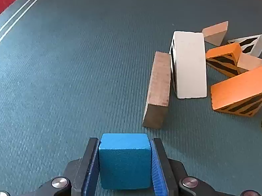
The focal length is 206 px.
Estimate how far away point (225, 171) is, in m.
0.131
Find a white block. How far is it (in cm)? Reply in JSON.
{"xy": [189, 65], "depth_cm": 17.3}
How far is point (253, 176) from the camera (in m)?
0.126
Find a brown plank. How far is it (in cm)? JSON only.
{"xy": [157, 85], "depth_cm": 14.6}
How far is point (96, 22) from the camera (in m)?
0.256
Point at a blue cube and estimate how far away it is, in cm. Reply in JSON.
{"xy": [124, 161], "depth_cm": 10.8}
